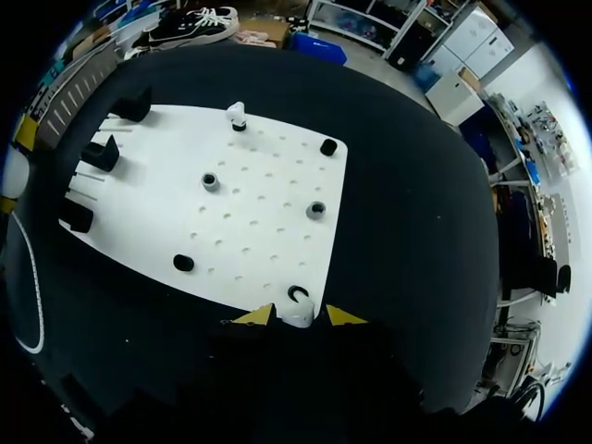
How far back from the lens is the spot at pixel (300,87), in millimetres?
Its depth is about 187 millimetres.
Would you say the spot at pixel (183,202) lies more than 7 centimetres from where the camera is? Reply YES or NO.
YES
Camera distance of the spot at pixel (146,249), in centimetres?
Somewhere near 11.3 centimetres.
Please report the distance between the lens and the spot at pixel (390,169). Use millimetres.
I'd say 186 millimetres.
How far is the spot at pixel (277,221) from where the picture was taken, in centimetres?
It's about 13.9 centimetres away.
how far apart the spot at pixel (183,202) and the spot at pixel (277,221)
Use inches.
About 2.9 inches.
